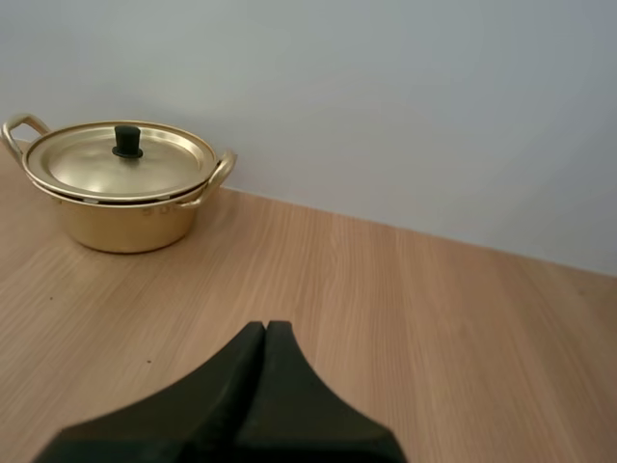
What is the depth value of the spot at pixel x=481, y=391 in millimeters?
Answer:
298 mm.
Am I right that the spot at pixel x=240, y=223 is closer to the camera than the spot at pixel x=372, y=361, or not? (Y/N)
Answer:
N.
Would the spot at pixel x=457, y=288 be farther from the viewpoint than the spot at pixel x=86, y=389? (Y/N)
Answer:
Y.
More than 200 mm between the camera and the spot at pixel x=71, y=308? (Y/N)
Answer:
Y.
Depth of the spot at pixel x=194, y=278 from the viewer in millimeters?
Answer:
338 mm.
